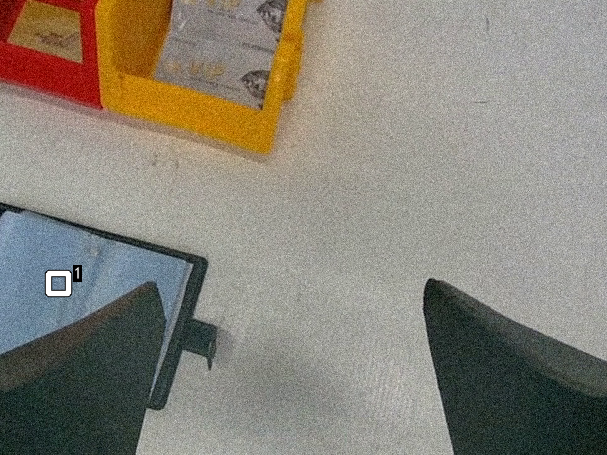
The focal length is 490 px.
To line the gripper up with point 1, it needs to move 6.4 inches left.
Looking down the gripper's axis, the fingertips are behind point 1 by 4.1 inches.
